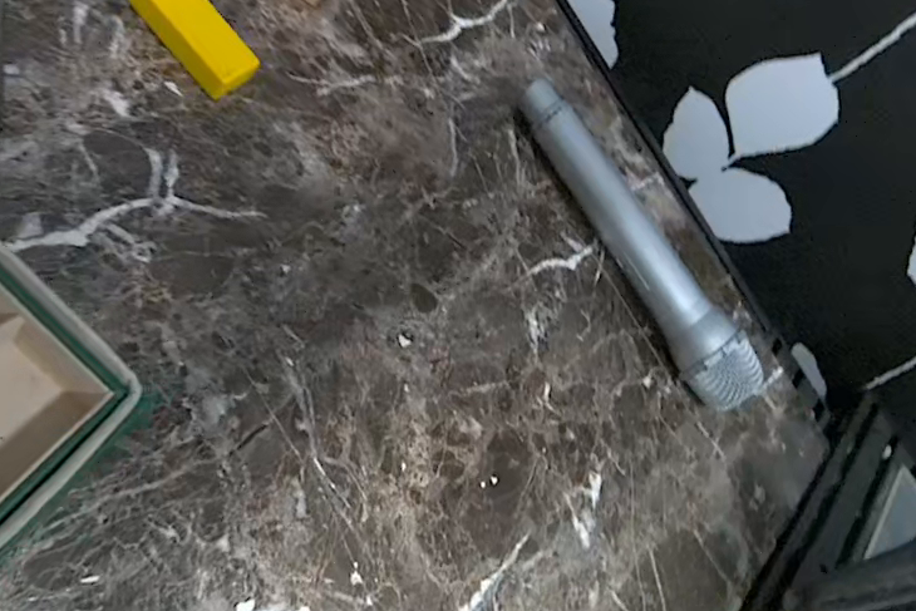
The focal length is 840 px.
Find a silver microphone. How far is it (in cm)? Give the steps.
Location: (719, 364)
Endpoints: (544, 79), (742, 402)
Span in pixels = sqrt((742 - 544)^2 + (402 - 79)^2) = 379 px
Real span ≈ 23.4 cm
Depth = focal length * real span / span in pixels = 840 * 23.4 / 379 = 51.9 cm
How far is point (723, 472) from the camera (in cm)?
54.7
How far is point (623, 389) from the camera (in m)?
0.518
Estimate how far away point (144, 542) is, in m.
0.306
